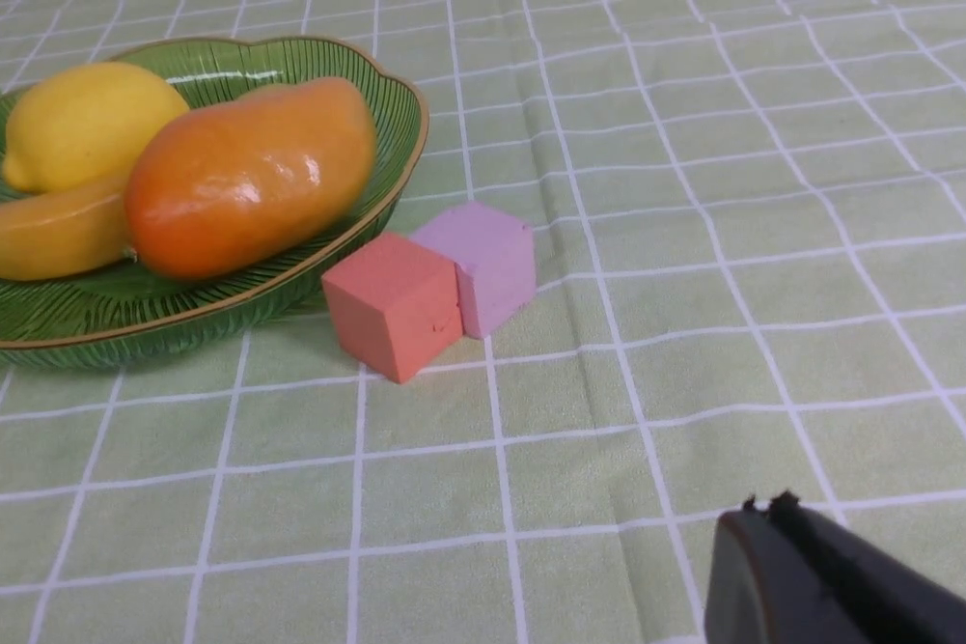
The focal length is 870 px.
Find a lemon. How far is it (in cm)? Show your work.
Pixel: (87, 117)
Opposite edges: (6, 151), (174, 90)
Size in the image = √((174 − 6)² + (151 − 90)²) = 179 px
Real size ≈ 7.8 cm
Depth = focal length × real size ÷ size in the image = 870 × 7.8 ÷ 179 = 37.9 cm
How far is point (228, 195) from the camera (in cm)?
33.4
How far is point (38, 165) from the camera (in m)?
0.379
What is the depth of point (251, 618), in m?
0.257
